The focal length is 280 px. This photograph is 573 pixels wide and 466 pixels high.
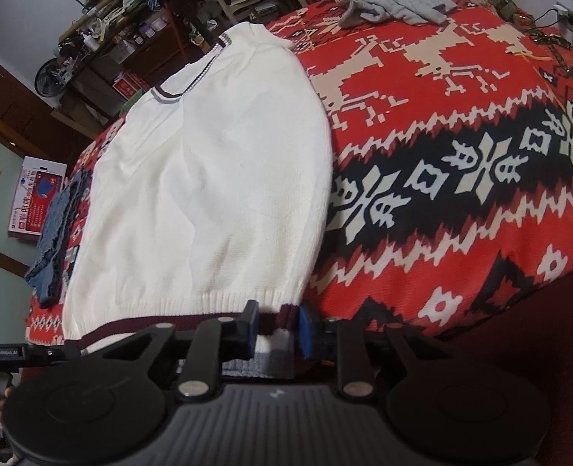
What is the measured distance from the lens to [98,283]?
280 mm

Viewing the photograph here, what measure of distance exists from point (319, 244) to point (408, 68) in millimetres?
202

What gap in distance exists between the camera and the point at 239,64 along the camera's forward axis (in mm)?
352

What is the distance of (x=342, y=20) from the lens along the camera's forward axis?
287 mm

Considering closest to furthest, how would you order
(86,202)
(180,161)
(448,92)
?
(448,92) < (180,161) < (86,202)

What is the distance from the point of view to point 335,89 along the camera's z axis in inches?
9.93

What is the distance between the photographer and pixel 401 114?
20.2cm

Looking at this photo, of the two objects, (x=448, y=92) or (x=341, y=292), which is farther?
(x=448, y=92)

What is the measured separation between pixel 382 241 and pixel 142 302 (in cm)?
19.4

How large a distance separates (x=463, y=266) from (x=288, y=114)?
0.639 ft

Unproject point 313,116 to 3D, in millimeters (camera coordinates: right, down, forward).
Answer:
(24, -101, 230)

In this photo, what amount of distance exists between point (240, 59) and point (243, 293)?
0.359 m

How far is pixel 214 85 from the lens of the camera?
1.149ft

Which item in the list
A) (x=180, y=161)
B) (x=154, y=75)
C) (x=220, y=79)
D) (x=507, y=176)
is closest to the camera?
(x=507, y=176)

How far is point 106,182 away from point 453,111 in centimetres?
46.0

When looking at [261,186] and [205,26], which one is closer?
[261,186]

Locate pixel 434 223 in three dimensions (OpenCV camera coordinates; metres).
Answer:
(0.091, -0.006, 0.155)

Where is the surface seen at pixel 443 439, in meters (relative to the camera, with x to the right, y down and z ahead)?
(0.030, 0.038, 0.036)

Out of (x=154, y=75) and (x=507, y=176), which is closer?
(x=507, y=176)

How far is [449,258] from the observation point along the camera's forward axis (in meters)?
0.142

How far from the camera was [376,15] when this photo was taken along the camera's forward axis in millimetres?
275

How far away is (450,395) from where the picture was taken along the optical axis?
47 mm
